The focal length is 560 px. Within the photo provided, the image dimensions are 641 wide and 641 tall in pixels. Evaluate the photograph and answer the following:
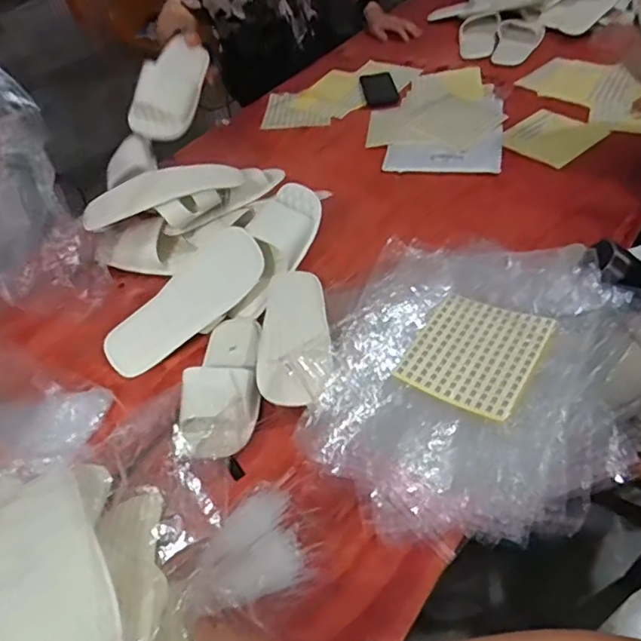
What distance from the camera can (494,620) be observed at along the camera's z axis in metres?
1.008

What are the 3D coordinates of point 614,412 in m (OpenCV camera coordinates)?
(0.340, 0.106, 0.652)

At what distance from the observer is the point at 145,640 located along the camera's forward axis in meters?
0.496

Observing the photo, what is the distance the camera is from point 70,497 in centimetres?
58.2

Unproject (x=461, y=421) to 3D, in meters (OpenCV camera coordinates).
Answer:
(0.175, 0.126, 0.701)

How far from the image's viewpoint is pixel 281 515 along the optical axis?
0.648m

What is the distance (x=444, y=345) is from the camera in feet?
2.612

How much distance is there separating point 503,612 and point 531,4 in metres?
1.571

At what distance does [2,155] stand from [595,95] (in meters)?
1.294

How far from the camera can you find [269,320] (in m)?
0.795

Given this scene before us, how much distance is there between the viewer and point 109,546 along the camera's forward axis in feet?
1.903

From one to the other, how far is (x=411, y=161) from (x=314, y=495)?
0.745 m

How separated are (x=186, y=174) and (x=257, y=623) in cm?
68.9

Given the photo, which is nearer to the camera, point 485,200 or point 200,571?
point 200,571

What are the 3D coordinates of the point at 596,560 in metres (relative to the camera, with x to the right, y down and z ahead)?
(0.548, 0.478, 1.121)

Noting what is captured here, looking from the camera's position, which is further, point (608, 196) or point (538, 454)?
point (608, 196)

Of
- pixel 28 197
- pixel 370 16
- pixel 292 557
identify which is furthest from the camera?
pixel 370 16

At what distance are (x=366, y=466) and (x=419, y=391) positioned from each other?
136 millimetres

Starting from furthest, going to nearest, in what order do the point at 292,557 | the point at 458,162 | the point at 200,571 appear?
1. the point at 458,162
2. the point at 292,557
3. the point at 200,571

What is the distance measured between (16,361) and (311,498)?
0.554 meters

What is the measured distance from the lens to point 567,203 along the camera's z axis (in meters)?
0.981

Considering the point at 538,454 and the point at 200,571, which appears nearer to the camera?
the point at 200,571

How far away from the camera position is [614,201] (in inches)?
36.95
